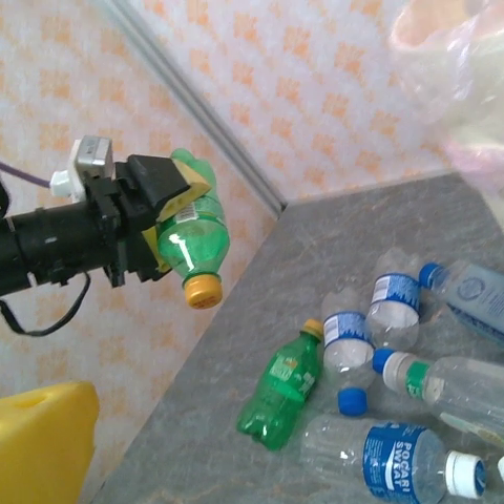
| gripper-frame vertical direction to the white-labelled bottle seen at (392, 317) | down |
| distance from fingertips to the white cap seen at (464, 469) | 28.2 cm |
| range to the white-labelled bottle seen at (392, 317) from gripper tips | 37.9 cm |
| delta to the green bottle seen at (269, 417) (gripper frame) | 4.1 cm to the left, 30.7 cm down, 26.9 cm forward |
